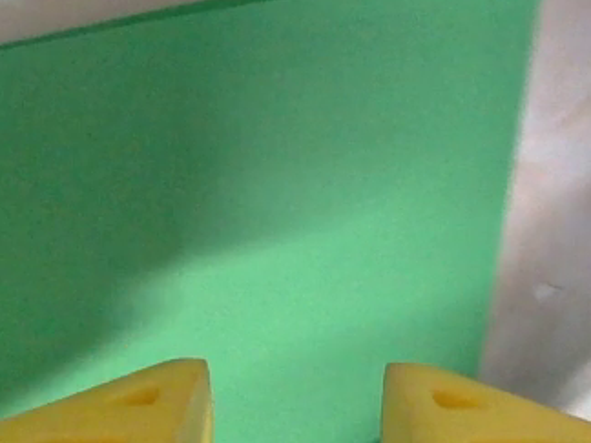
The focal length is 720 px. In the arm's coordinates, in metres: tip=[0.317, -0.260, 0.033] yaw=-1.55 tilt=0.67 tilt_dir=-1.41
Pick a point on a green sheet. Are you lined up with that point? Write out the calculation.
Green sheet: pixel (252, 183)
Where the gripper would land if it went straight down: (205, 316)
Gap right in the picture ≈ 0.008 m
Gap up in the picture ≈ 0.021 m
Picture right, in the arm's axes = (cos(yaw), sin(yaw)) = (cos(-1.55), sin(-1.55)) = (0.021, -1.000)
Picture up, in the arm's axes = (-sin(yaw), cos(yaw)) = (1.000, 0.021)
Move = gap right · picture right + gap up · picture up = 0.008 · (0.021, -1.000) + 0.021 · (1.000, 0.021) = (0.021, -0.008) m
Goal = tip + move = (0.317, -0.260) + (0.021, -0.008) = (0.338, -0.268) m
Distance to move = √(0.021² + (-0.008)²) = 0.022 m
Lined up (within 0.02 m)? 0.022 ≥ 0.02, so no
